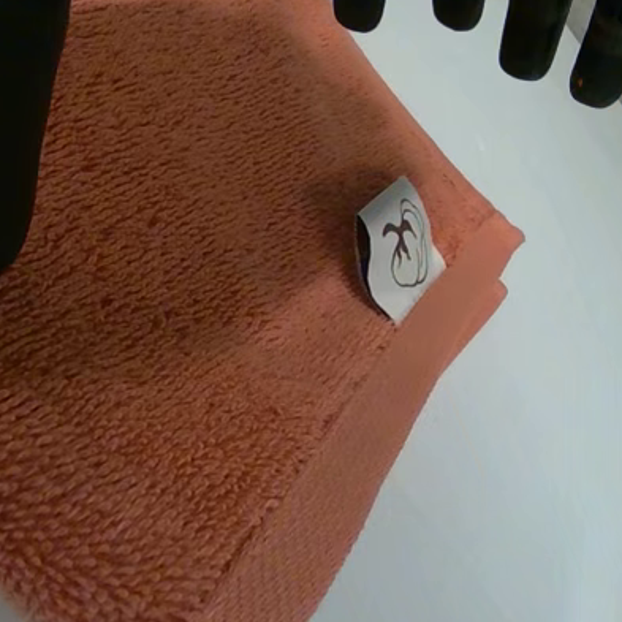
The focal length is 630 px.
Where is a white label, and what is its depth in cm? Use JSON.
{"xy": [398, 249], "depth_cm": 18.1}
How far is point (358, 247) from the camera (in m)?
0.172
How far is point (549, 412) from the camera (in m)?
0.234
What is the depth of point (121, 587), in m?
0.093
